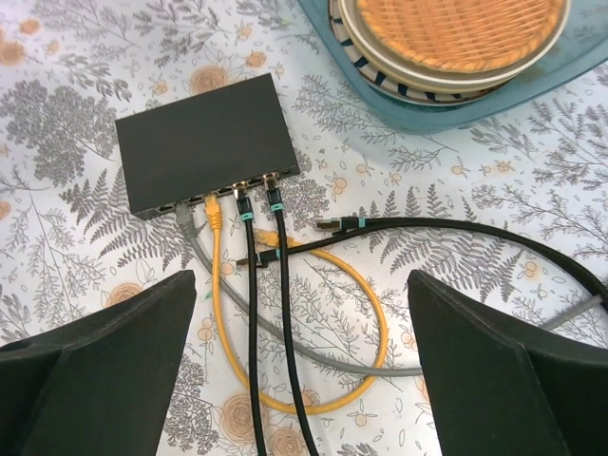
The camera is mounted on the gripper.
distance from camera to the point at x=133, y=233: 36cm.
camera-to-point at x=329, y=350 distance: 32cm.
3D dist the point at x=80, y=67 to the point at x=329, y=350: 40cm.
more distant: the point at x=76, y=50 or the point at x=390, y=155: The point at x=76, y=50.
